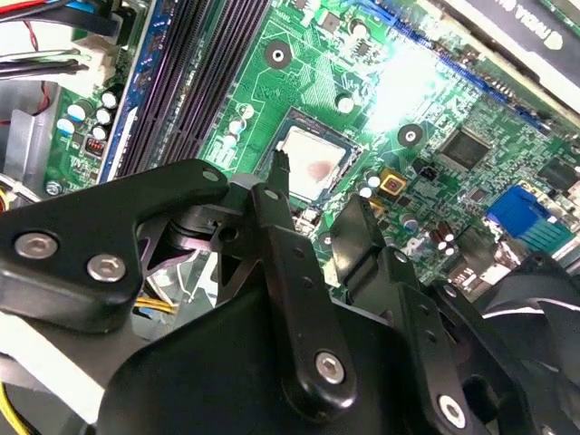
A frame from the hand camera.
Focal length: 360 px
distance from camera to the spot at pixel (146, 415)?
1.9 inches.
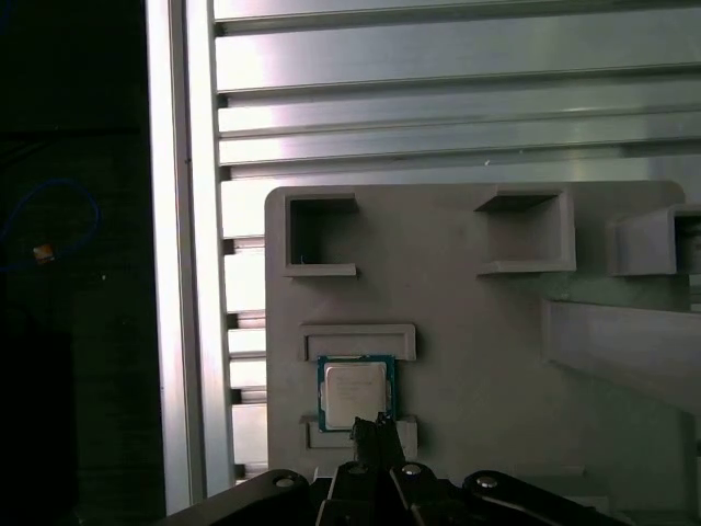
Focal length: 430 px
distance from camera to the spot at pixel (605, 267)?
8.7 inches.
